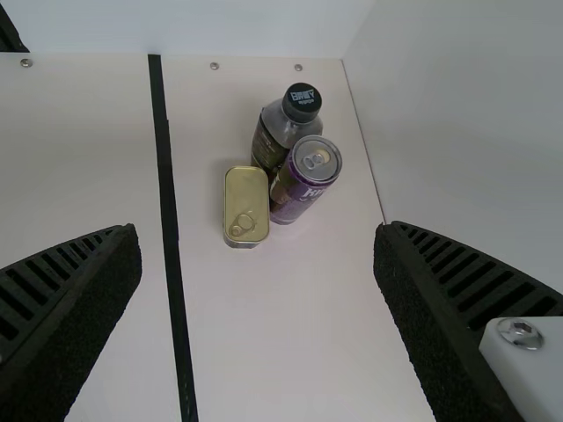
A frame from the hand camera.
Q: If this photo were rotated 180 degrees, which would then sit nearer the top edge, the black strip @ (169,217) or the bottle @ (290,119)?
A: the black strip
Q: In a mirrored copy of the camera image, which side of the bottle @ (290,119) would the black strip appear on: left or right?
A: right
Q: In standard image coordinates, is the x value of the black strip greater than half the image width?
A: no
Q: After applying np.flipud to the image, which would appear lower, the bottle @ (290,119) or the black strip?
A: the bottle
